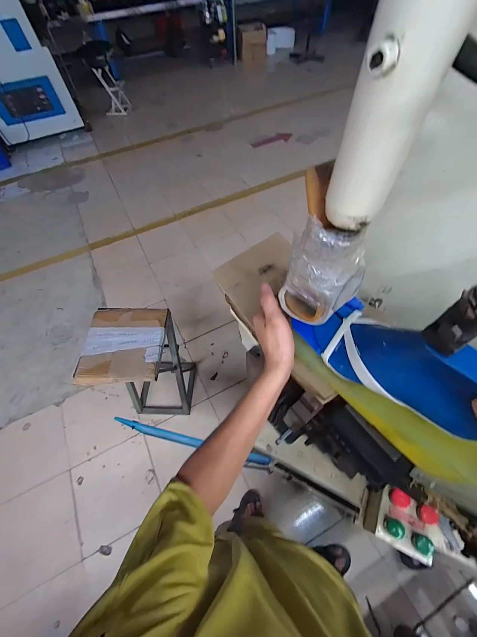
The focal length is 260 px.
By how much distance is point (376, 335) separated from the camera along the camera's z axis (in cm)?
36.8

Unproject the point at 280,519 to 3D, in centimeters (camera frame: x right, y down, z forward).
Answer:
(19.6, 93.3, 121.7)

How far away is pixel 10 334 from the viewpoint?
1.735 meters

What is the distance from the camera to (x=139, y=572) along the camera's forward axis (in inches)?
9.42

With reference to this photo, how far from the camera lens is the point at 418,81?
0.173m

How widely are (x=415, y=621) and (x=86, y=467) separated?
60.64 inches

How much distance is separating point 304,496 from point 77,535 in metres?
1.050

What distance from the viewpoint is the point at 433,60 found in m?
0.164

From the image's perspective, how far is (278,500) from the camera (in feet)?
4.083

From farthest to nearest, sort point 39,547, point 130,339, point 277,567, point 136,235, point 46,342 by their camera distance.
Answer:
point 136,235 → point 46,342 → point 39,547 → point 130,339 → point 277,567

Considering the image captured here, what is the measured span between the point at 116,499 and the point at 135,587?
1283mm

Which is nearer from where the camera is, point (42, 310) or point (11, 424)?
point (11, 424)

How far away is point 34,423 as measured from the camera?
143.0 centimetres

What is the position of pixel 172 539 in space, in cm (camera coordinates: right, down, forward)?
(-6.8, 22.9, 27.1)

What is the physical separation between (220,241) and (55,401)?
61.82 inches

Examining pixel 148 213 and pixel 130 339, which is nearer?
pixel 130 339

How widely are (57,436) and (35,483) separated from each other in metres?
0.213

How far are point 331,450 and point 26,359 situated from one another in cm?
184.5

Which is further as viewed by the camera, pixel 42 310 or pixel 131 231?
pixel 131 231

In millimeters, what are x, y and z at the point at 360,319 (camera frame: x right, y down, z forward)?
(191, 1, 411)

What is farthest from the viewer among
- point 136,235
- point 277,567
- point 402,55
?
point 136,235

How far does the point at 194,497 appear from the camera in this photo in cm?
33.7

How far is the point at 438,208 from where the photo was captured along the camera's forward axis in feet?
1.541
